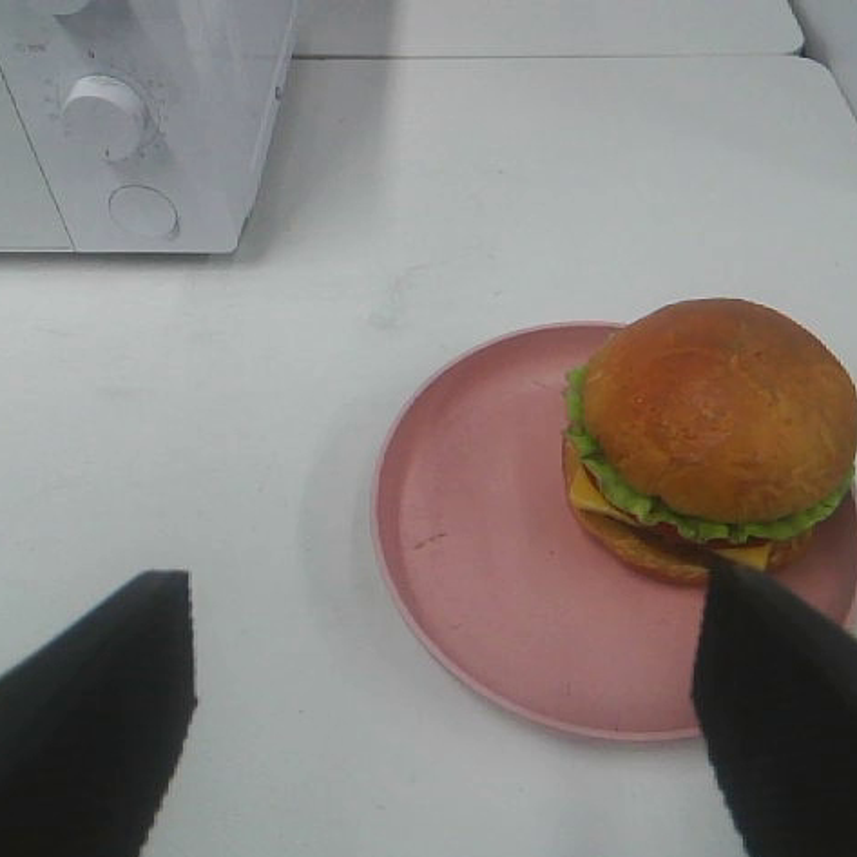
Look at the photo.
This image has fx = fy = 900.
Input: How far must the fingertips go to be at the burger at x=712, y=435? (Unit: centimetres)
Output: 24.1
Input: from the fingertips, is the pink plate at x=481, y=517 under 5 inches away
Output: no
